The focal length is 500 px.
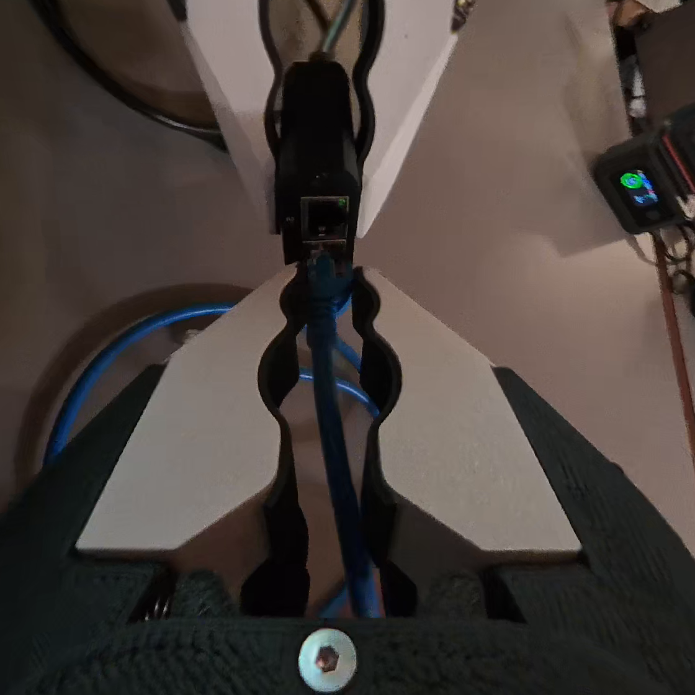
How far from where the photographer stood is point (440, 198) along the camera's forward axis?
331mm

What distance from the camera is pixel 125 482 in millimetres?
74

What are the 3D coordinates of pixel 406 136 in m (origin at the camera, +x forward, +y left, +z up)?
(0.143, -0.017, 0.063)

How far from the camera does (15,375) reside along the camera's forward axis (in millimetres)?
191

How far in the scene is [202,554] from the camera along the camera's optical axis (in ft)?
0.218

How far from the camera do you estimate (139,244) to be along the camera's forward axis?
0.221m

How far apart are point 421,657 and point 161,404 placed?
0.186 ft

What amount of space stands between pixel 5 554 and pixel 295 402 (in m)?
0.192

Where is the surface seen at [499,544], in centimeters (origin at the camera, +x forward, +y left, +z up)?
(6.7, -1.9, -2.5)

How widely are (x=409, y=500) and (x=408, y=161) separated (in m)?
0.287

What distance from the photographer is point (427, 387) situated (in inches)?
3.60

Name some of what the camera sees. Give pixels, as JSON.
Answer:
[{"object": "black cable", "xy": [69, 44]}, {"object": "blue ethernet cord", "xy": [333, 414]}]

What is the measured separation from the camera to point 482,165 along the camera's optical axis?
0.358m

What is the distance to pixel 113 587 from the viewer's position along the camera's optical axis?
2.43 inches

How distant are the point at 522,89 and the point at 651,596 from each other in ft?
1.398
